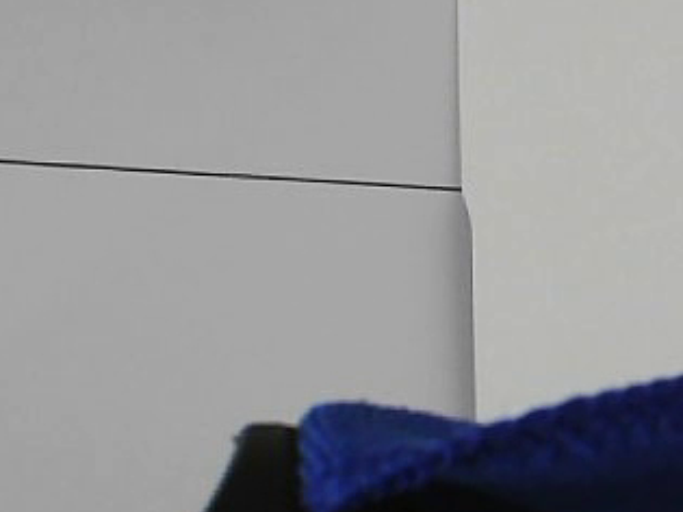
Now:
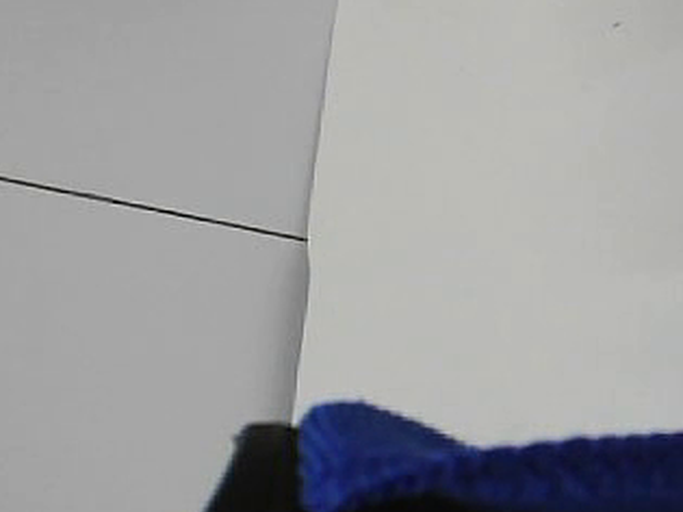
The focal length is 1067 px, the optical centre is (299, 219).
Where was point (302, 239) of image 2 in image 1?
[457, 189]
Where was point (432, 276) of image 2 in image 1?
[593, 202]
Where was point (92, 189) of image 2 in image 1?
[247, 170]
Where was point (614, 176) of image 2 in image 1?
out of view
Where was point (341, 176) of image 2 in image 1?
[485, 121]
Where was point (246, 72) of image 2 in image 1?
[376, 35]
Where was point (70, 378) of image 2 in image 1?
[252, 351]
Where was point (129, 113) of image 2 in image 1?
[270, 93]
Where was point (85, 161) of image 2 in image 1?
[236, 144]
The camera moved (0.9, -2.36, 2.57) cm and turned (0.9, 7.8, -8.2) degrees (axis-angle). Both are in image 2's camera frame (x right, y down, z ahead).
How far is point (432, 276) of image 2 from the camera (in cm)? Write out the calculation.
In image 1: (593, 202)
Lens distortion: small
With the camera's turn undone = (593, 202) rotated by (-0.9, -7.8, 8.2) degrees = (440, 250)
Shift in y = 250 - 276 = -26 px
Pixels from centre = 250 - 219 = 31 px
Depth = (focal length * move down - pixels from centre * move ahead) / shift = (1067 * (-2.36) - 31 * 2.57) / (-26) = (-2518.12 - 79.67) / (-26) = -2597.79 / (-26) = 99.9 cm
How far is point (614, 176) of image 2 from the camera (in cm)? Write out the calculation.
In image 1: out of view, so can't triangulate
Depth by eye: about 78.5 cm
